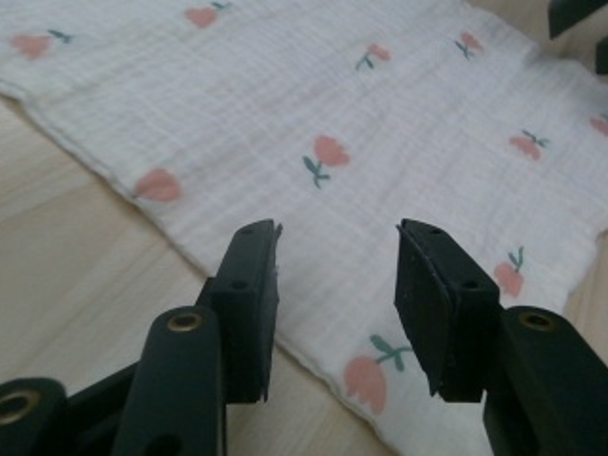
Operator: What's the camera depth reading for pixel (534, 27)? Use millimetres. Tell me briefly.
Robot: Maybe 297mm.
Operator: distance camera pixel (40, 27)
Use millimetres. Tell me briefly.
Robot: Depth: 185mm.
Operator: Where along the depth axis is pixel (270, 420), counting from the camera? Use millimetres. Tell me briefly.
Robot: It's 122mm away.
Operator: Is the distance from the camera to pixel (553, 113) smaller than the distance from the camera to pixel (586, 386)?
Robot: No
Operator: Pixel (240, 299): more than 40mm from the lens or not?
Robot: Yes
